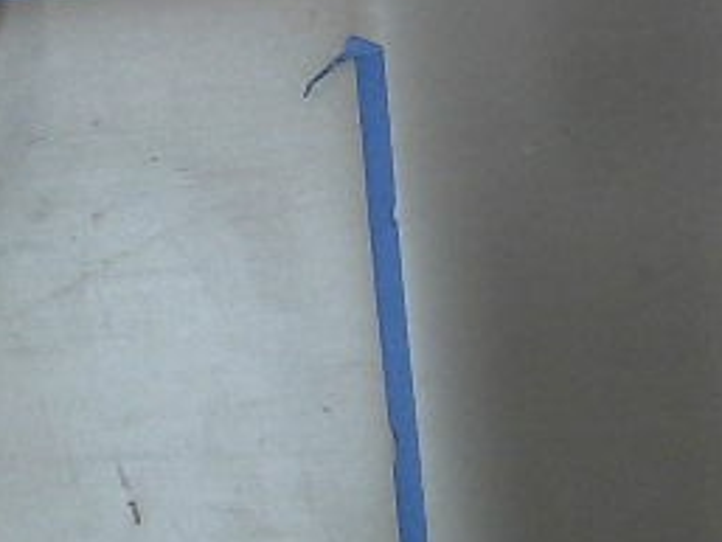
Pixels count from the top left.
Query: Camera distance of the surface at (622, 363)?
A: 23.8 cm B: 45.8 cm C: 12.4 cm
Result: B
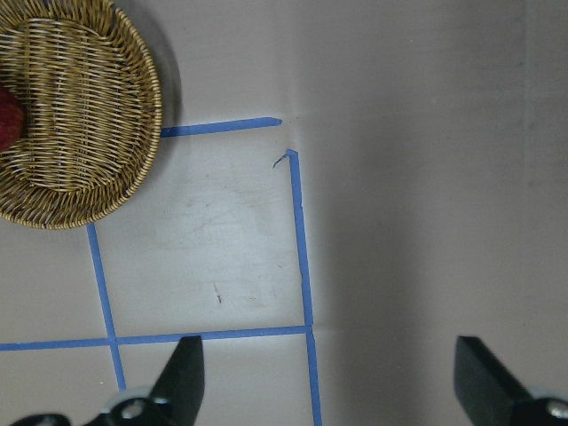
Query: Camera distance of the surface at (211, 317)?
A: 103.9 cm B: 22.7 cm C: 10.6 cm D: 48.6 cm
Result: D
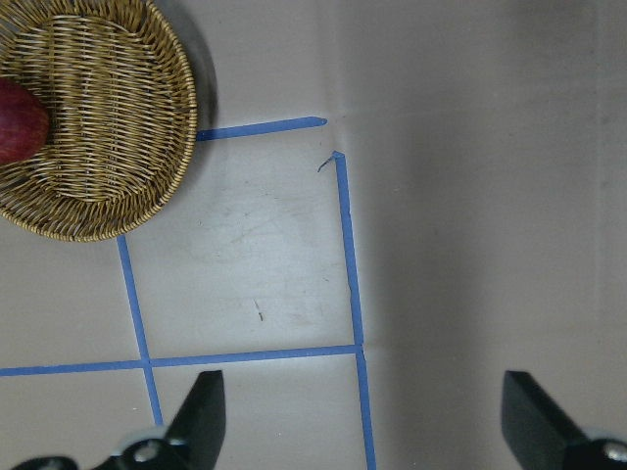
Query: Camera distance of the surface at (68, 33)?
A: 119.4 cm B: 42.9 cm C: 60.4 cm D: 84.9 cm
Result: B
